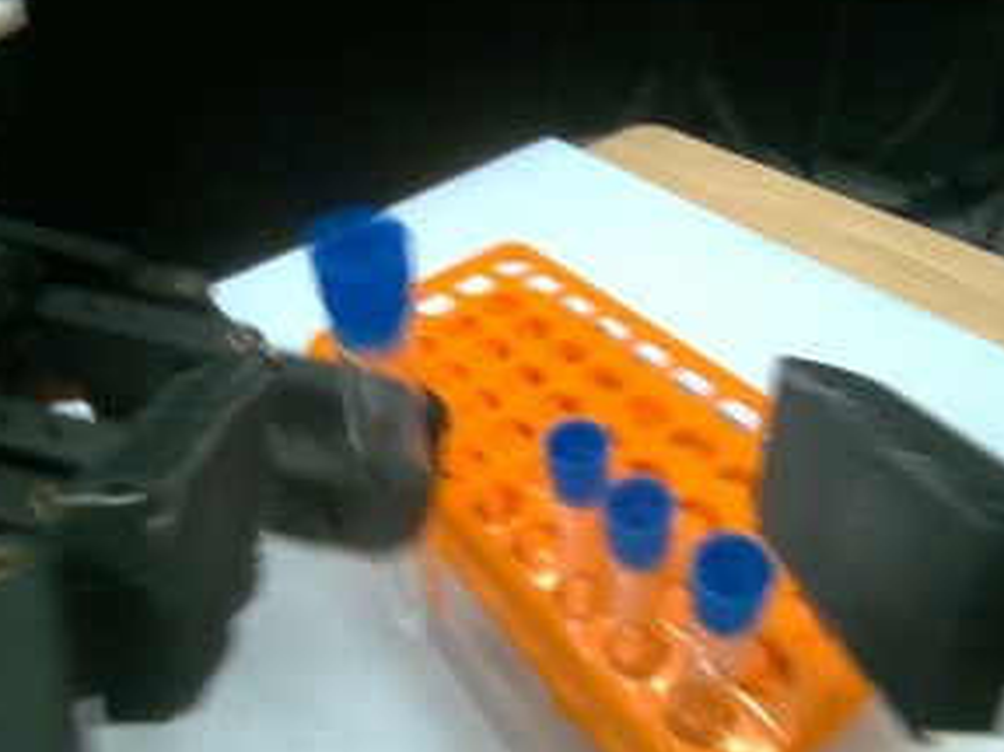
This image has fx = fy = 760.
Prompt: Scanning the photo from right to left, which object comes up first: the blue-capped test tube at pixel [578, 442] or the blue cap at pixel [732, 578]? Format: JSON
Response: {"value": "the blue cap"}

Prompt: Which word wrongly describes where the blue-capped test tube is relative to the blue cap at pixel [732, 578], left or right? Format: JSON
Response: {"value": "right"}

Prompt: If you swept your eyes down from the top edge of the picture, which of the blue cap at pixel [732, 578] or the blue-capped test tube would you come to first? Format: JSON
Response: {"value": "the blue-capped test tube"}

